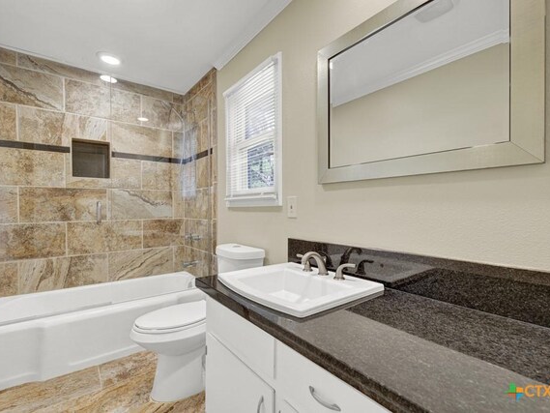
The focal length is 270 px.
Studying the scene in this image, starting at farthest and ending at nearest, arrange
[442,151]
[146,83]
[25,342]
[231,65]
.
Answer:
[146,83]
[231,65]
[25,342]
[442,151]

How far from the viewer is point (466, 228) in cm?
93

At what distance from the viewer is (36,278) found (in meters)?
2.46

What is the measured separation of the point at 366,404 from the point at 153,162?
121 inches

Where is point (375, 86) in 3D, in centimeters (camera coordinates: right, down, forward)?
(46, -55, 124)

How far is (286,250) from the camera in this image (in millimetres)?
1748

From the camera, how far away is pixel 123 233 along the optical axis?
287cm

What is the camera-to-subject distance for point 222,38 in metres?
2.18

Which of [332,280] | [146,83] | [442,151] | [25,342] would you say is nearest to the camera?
[442,151]

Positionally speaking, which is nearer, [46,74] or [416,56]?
[416,56]

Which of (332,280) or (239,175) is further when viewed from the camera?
(239,175)

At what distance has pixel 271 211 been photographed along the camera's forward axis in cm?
189

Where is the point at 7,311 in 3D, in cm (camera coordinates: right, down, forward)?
(-203, 80, 215)

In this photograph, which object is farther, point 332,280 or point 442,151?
point 332,280

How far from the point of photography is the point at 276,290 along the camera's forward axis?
4.64 feet

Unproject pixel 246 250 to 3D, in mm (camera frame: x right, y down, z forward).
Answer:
(-201, 306, 1920)

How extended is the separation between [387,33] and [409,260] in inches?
38.3

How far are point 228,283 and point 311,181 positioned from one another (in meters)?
0.75

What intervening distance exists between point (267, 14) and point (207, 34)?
1.79 feet

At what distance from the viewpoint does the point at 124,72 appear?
108 inches

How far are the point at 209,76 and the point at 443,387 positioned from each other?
9.56ft

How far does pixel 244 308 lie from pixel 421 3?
1.33 meters

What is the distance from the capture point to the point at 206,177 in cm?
276
